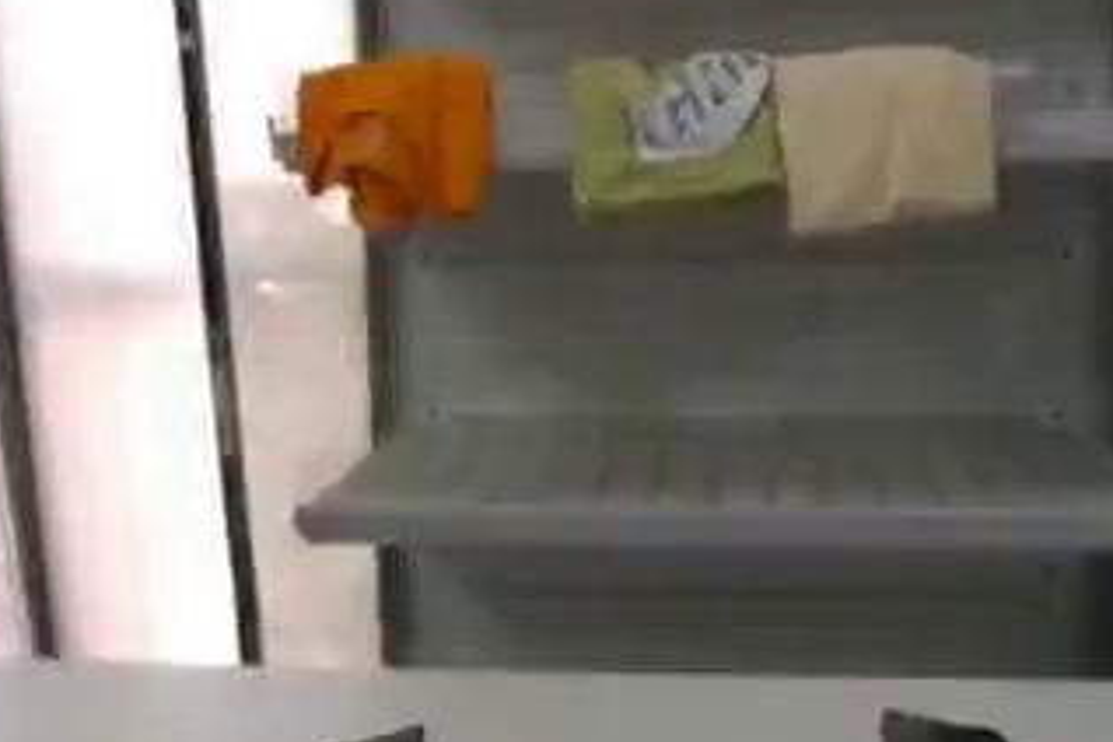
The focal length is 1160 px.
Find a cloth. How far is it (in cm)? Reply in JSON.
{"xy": [880, 110], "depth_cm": 103.4}
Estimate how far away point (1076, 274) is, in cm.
139.4
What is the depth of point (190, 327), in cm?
176.5
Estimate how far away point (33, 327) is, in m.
1.802
